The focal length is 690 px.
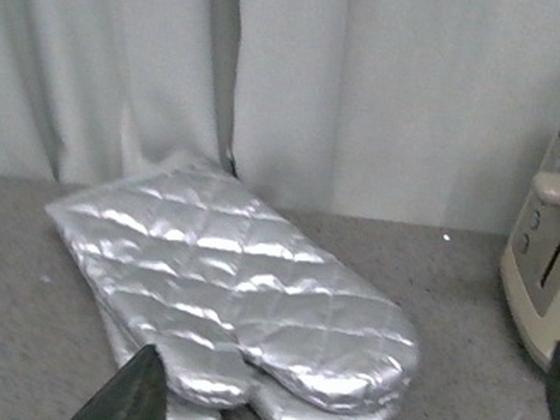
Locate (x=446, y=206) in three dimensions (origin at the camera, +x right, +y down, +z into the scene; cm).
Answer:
(14.7, -0.3, 60.3)

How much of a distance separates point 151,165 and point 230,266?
0.496ft

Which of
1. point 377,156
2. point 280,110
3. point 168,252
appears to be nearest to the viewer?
point 168,252

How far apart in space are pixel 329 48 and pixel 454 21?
0.313 feet

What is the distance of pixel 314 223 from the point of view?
59.6 centimetres

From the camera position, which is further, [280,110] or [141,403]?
[280,110]

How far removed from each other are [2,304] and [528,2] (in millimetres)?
428

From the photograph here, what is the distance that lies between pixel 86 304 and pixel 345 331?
0.608ft

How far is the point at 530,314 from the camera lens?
1.540ft

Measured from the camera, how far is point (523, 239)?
497 mm

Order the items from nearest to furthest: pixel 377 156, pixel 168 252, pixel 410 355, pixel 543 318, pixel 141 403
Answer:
pixel 141 403, pixel 410 355, pixel 543 318, pixel 168 252, pixel 377 156

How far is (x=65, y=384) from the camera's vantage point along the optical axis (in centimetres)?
41.7

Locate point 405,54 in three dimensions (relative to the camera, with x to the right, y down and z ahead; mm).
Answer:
(96, -119, 529)

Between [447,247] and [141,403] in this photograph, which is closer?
[141,403]

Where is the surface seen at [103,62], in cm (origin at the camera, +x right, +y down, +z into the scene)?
(-14.2, -11.8, 55.6)

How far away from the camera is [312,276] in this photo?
0.470 meters

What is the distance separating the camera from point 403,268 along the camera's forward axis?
1.830 ft

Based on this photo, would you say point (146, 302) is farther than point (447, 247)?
No

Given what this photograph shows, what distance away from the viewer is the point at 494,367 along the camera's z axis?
47.8cm

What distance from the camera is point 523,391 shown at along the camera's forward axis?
46.2 cm

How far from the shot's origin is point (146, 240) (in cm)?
49.0

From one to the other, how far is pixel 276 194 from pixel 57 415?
27.0 centimetres

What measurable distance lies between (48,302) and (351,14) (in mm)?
302
